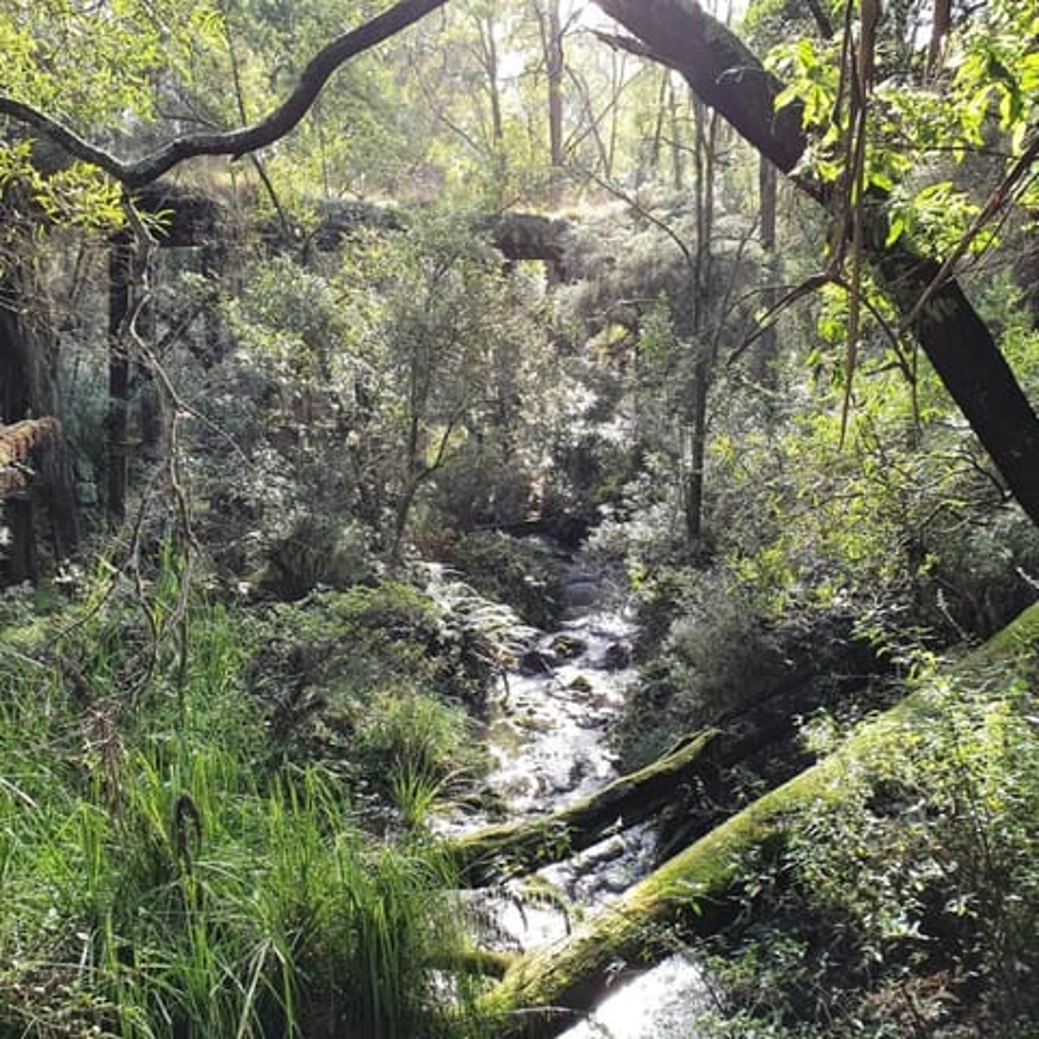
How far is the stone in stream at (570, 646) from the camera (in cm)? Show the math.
Edge pixels: (550, 647), (587, 647)
Real size ~ 39.2 cm
Apparent size = 587 - 550 = 37 px
Focal length ~ 830 px
Depth = focal length * real size / apparent size = 830 * 39.2 / 37 = 879.4 cm
